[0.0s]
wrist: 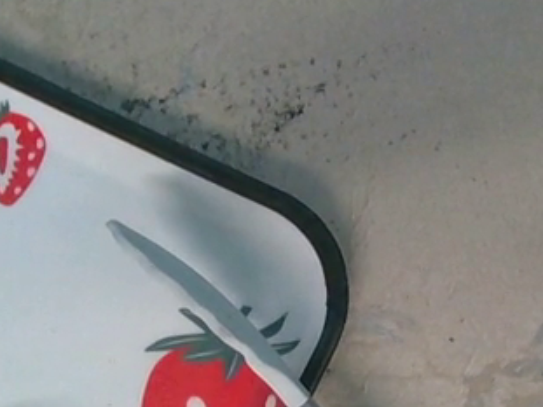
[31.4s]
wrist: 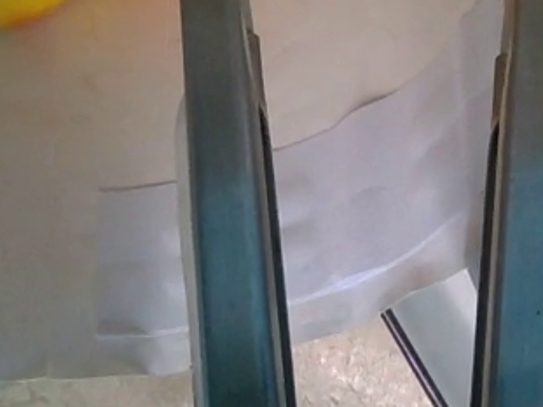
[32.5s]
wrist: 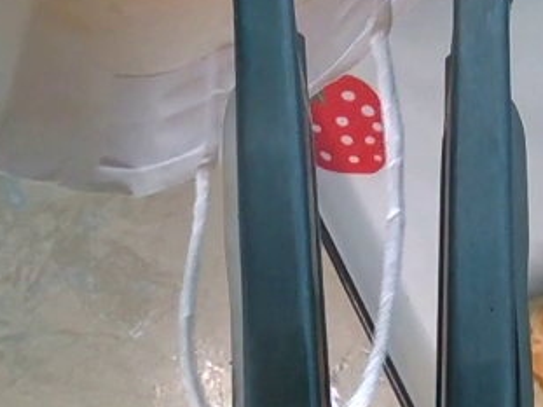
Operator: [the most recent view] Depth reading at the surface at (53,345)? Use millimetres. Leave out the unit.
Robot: 400
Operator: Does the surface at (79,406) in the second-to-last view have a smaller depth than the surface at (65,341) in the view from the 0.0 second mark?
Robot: no
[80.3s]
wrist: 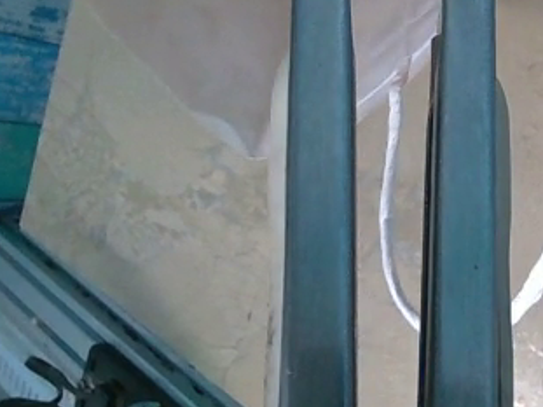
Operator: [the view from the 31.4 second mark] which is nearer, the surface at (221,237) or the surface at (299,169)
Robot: surface at (221,237)
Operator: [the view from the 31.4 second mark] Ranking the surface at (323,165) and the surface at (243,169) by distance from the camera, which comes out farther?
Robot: surface at (323,165)
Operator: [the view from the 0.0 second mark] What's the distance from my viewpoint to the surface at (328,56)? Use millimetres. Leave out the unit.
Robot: 303
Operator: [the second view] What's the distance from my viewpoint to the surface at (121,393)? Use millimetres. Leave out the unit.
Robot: 334
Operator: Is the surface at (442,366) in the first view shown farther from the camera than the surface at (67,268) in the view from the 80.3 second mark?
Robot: no
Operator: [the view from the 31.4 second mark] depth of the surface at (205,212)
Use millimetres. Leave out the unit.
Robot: 71
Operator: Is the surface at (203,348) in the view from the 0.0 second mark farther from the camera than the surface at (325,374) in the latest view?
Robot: yes
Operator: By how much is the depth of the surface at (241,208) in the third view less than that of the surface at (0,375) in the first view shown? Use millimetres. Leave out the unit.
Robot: 197
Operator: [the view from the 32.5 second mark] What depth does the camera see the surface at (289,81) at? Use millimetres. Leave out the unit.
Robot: 81
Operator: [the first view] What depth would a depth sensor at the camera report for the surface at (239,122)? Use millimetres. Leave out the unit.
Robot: 299
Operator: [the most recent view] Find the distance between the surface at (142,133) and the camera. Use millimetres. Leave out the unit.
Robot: 541
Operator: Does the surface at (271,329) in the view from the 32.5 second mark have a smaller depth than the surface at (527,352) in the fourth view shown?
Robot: yes
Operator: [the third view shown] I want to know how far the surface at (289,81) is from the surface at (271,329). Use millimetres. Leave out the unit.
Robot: 29
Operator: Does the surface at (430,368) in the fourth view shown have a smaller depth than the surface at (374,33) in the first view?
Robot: yes
